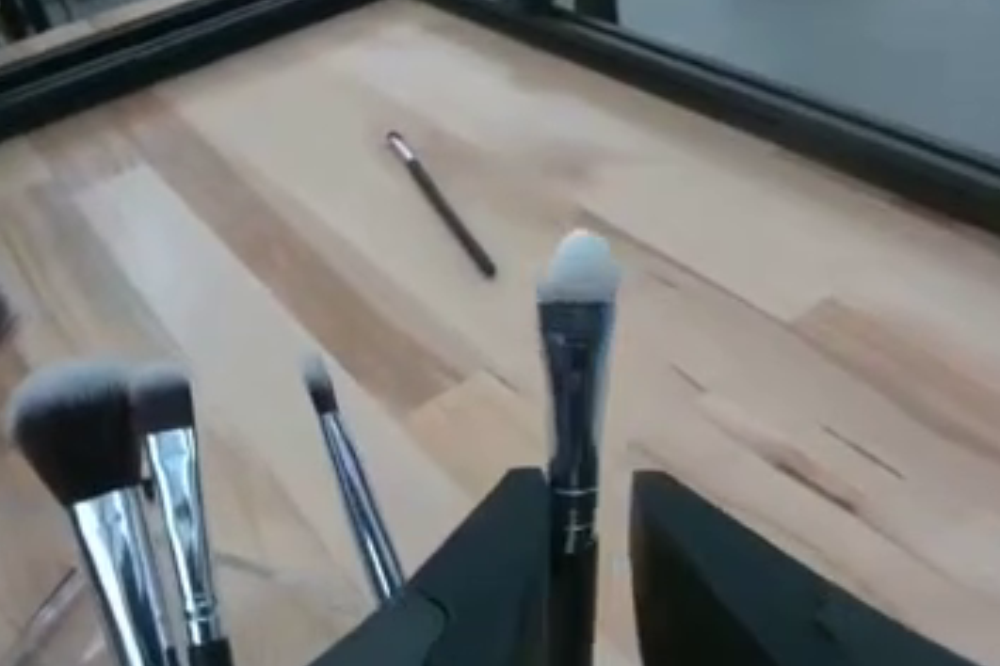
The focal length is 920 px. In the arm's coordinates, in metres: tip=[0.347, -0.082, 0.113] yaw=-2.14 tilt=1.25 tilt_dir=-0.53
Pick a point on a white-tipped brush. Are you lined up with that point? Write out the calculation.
White-tipped brush: at (572, 396)
Where the gripper would land, going straight down: (589, 499)
Offset right in the picture ≈ -0.001 m
Offset up in the picture ≈ 0.002 m
Picture right, in the arm's axes = (cos(yaw), sin(yaw)) = (cos(-2.14), sin(-2.14)) = (-0.539, -0.842)
Picture up, in the arm's axes = (-sin(yaw), cos(yaw)) = (0.842, -0.539)
Move = offset right × picture right + offset up × picture up = -0.001 × (-0.539, -0.842) + 0.002 × (0.842, -0.539) = (0.002, 0.000) m
Goal = tip + move = (0.347, -0.082) + (0.002, 0.000) = (0.349, -0.082) m
Distance to move = √(0.002² + 0.000²) = 0.002 m
Lined up (within 0.02 m)? 0.002 < 0.02, so yes
